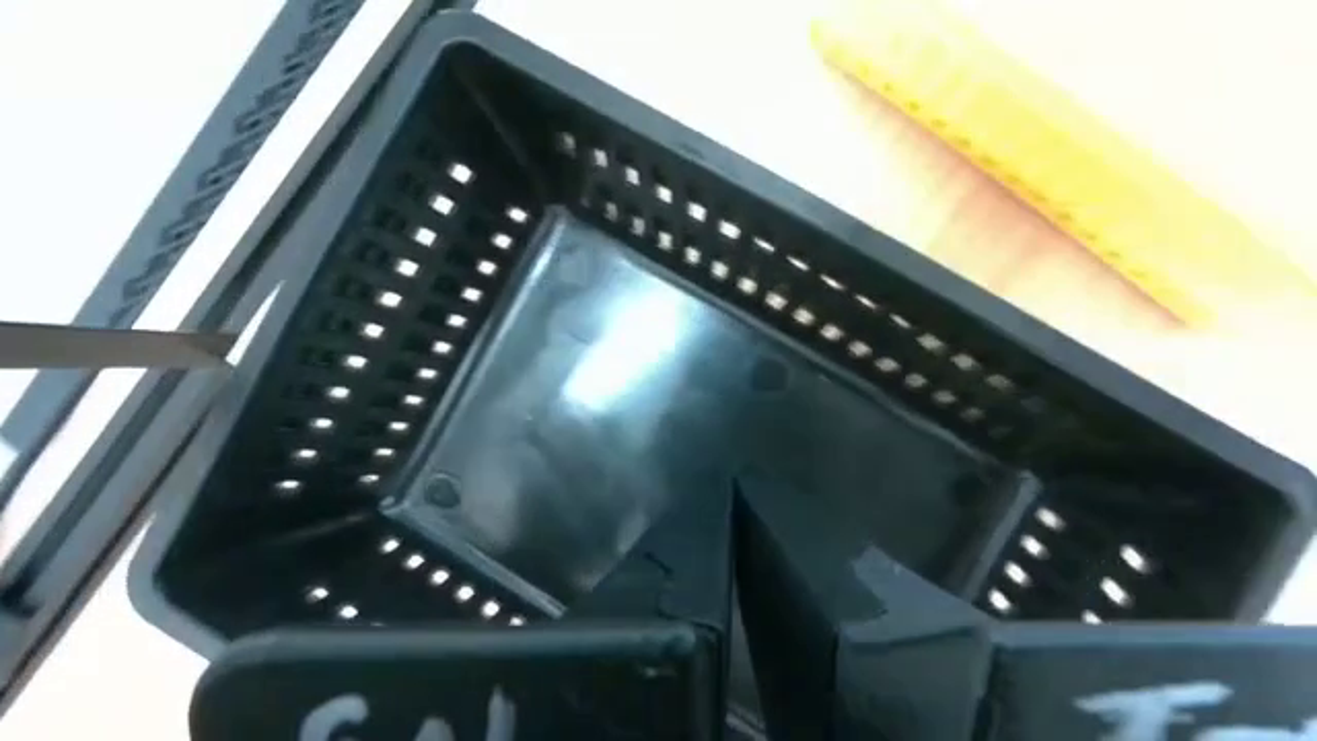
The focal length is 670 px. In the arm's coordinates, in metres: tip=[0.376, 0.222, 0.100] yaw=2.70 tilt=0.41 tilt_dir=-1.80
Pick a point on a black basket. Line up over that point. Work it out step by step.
Black basket: at (587, 326)
Where the gripper would land: (728, 455)
Gap right in the picture ≈ -0.044 m
Gap up in the picture ≈ 0.040 m
Picture right, in the arm's axes = (cos(yaw), sin(yaw)) = (cos(2.70), sin(2.70)) = (-0.904, 0.427)
Picture up, in the arm's axes = (-sin(yaw), cos(yaw)) = (-0.427, -0.904)
Move = gap right · picture right + gap up · picture up = -0.044 · (-0.904, 0.427) + 0.040 · (-0.427, -0.904) = (0.023, -0.055) m
Goal = tip + move = (0.376, 0.222) + (0.023, -0.055) = (0.399, 0.167) m
Length of the move = √(0.023² + (-0.055)²) = 0.060 m
Lined up to begin with (within 0.02 m)? 0.060 ≥ 0.02, so no
